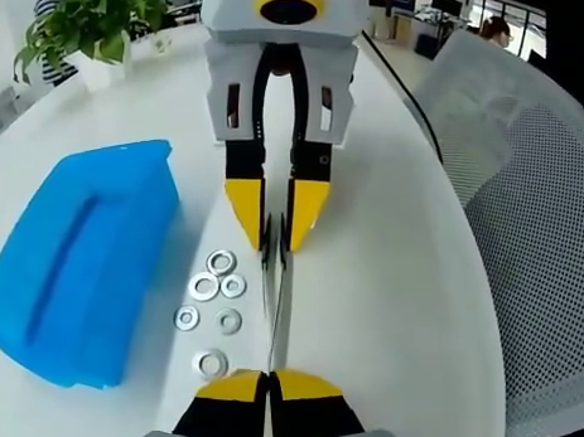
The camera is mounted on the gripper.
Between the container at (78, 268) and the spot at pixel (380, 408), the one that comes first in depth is the spot at pixel (380, 408).
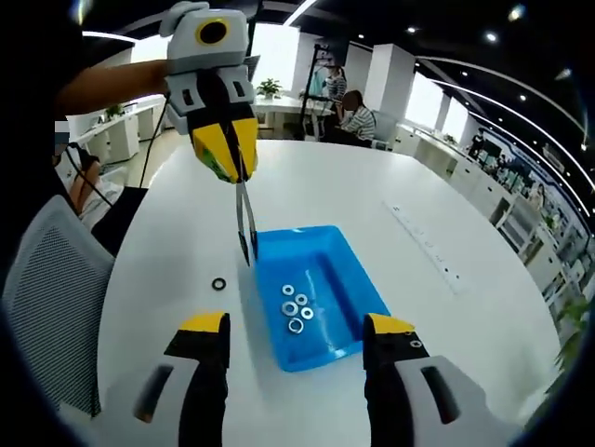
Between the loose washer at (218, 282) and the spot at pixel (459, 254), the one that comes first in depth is the loose washer at (218, 282).
